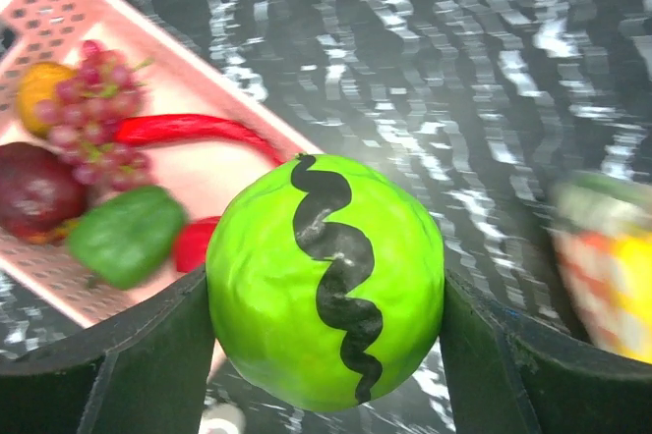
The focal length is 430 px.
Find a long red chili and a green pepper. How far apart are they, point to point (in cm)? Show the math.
Long red chili: pixel (190, 130), depth ≈ 37.7 cm
Green pepper: pixel (127, 236), depth ≈ 33.0 cm
Gap in the image plane ≈ 9.9 cm
Depth gap = 37.7 − 33.0 = 4.7 cm
Straight-line distance = √(gap in the image plane² + depth gap²) = √(9.9² + 4.7²) = 11.0 cm
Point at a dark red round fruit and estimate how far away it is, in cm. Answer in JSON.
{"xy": [29, 188], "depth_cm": 32.2}
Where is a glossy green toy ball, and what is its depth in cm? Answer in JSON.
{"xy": [324, 279], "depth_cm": 10.8}
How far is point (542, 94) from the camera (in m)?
0.433
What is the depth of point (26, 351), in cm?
38.5
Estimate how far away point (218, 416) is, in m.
0.358
